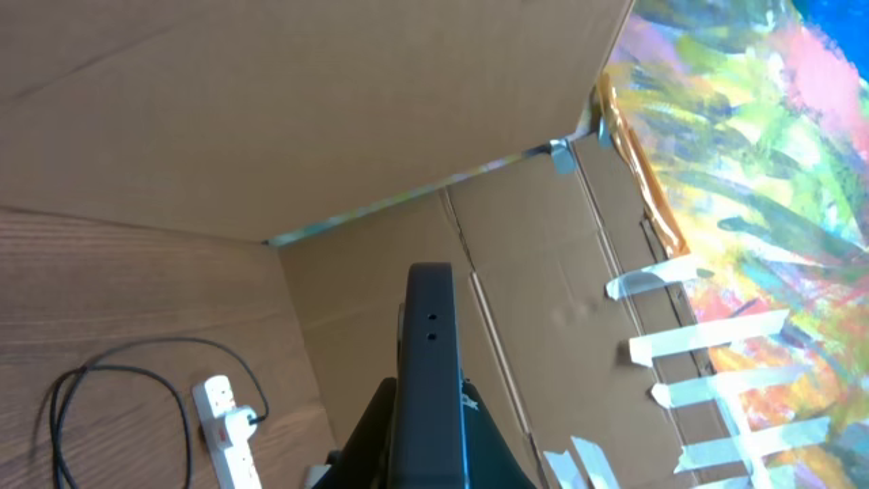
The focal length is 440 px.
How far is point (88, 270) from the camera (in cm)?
56.8
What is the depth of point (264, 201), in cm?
76.3
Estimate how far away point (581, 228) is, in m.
1.003
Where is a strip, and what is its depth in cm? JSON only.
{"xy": [704, 334], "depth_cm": 95.9}
